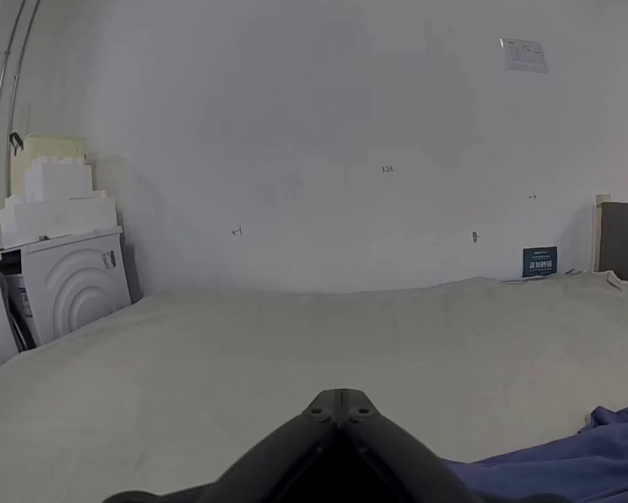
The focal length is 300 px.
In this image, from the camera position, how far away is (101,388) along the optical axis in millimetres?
512

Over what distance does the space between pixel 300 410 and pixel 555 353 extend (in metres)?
0.522

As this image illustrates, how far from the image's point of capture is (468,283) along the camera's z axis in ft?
3.414

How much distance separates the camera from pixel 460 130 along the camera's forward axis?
3.386 feet

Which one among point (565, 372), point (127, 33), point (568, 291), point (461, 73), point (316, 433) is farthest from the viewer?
point (127, 33)

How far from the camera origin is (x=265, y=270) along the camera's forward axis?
4.176 ft

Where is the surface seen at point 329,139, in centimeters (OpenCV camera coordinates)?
(5.6, -44.2, 113.8)

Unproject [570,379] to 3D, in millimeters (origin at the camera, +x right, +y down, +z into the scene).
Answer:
(455, 229, 376)

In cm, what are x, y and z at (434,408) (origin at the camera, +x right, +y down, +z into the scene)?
(18.8, 25.1, 41.2)

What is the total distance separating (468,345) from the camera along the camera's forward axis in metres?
0.586

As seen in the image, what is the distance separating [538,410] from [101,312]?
4.884ft

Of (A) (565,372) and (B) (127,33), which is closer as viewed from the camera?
(A) (565,372)

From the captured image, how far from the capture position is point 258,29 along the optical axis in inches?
43.42

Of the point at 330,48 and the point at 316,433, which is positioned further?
the point at 330,48

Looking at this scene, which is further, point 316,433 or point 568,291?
point 568,291

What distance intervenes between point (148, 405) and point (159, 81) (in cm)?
143.0

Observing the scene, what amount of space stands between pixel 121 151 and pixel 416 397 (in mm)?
1667

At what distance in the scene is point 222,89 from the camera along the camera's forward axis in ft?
3.878

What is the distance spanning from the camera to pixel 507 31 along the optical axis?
0.899 m

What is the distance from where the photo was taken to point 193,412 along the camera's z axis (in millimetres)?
456

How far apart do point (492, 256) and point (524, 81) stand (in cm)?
77.7

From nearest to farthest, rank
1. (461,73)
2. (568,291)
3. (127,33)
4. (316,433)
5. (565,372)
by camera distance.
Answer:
1. (316,433)
2. (565,372)
3. (568,291)
4. (461,73)
5. (127,33)

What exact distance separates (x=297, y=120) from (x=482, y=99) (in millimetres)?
757
